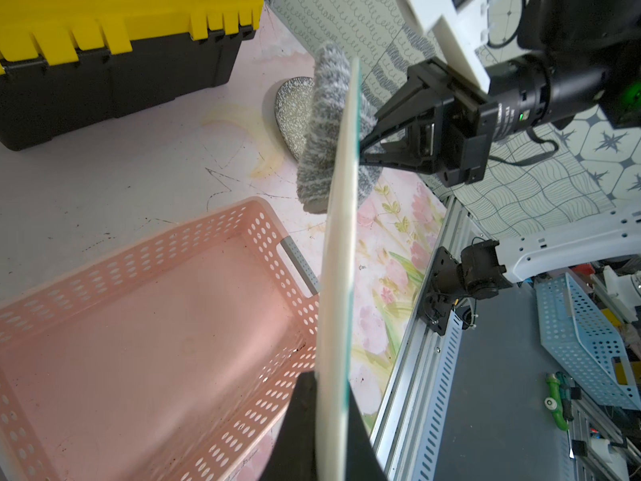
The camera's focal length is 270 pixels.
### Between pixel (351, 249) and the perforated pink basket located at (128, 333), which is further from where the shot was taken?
My answer is the perforated pink basket located at (128, 333).

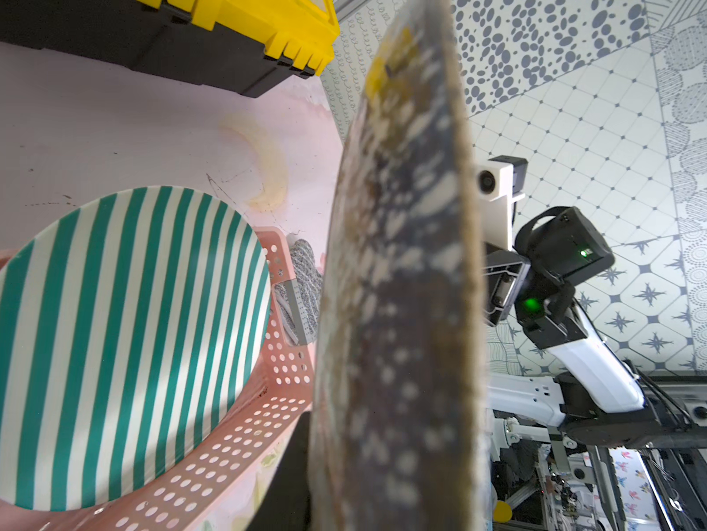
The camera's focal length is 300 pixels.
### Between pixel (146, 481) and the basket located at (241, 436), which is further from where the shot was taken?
My answer is the basket located at (241, 436).

